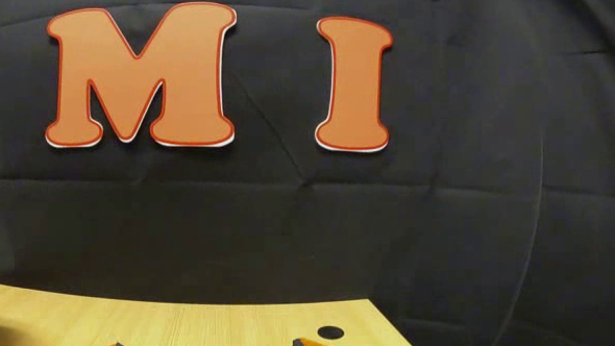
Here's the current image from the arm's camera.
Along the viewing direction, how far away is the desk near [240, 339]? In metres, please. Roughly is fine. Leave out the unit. 0.47
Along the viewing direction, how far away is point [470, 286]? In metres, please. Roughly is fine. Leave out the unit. 0.74
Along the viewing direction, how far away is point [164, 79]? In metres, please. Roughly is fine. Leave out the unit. 0.53
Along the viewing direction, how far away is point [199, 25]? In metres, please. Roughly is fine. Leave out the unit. 0.53
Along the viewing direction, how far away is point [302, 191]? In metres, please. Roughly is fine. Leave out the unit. 0.62
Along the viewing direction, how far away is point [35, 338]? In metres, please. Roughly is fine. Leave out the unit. 0.35
